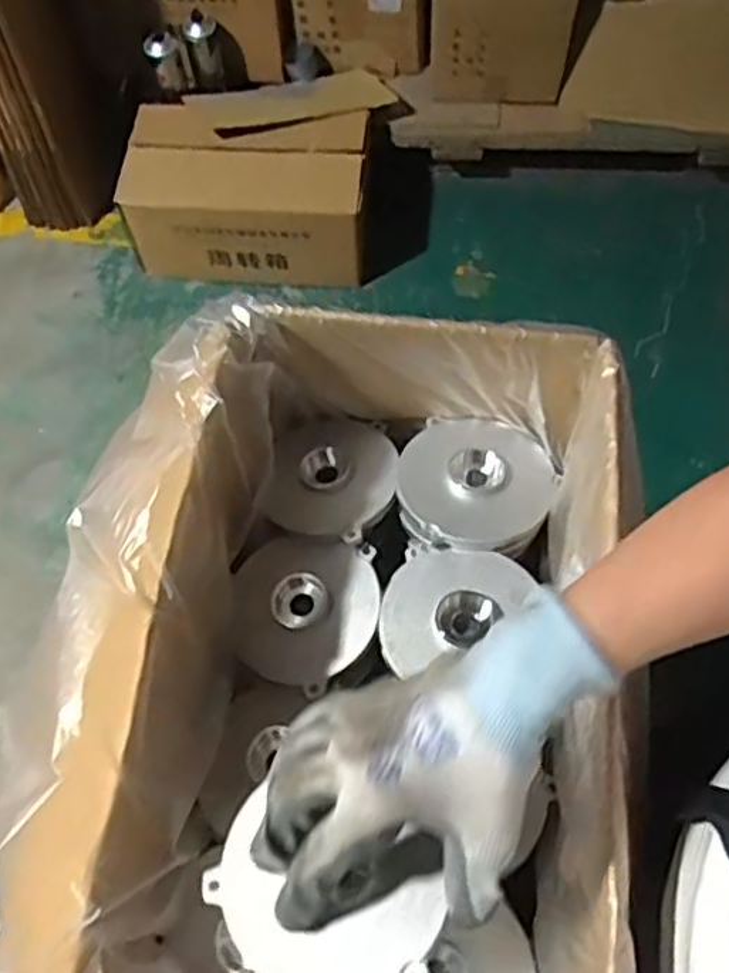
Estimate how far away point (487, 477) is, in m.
0.578
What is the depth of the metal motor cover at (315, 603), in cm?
58.0
